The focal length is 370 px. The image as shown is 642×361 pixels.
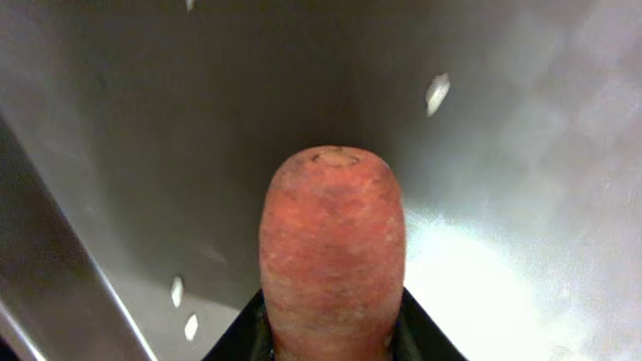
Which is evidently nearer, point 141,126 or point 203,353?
point 141,126

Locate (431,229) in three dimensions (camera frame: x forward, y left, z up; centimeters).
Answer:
(8.6, -2.6, -1.2)

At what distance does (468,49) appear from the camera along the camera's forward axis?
0.071 m

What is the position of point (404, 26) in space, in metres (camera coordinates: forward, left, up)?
(0.069, -0.016, 0.030)

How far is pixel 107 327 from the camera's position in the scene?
9.7 centimetres

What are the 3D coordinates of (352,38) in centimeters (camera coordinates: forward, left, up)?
(7.0, -0.6, 2.7)

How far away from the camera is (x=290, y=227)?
0.068m

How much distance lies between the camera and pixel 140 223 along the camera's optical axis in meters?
0.086

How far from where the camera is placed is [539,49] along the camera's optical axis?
70mm

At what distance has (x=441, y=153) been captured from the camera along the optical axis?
79 millimetres

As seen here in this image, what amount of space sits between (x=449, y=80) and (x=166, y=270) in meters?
0.078

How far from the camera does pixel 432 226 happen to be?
0.086m

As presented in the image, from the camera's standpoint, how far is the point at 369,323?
6.9cm

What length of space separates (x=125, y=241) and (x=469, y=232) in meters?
0.081

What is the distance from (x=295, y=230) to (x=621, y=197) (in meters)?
0.077

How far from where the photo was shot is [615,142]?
7.7cm

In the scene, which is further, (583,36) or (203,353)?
(203,353)

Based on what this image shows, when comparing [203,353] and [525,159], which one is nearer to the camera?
[525,159]

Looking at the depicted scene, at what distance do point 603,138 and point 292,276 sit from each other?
73mm

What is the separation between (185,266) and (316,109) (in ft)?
0.164
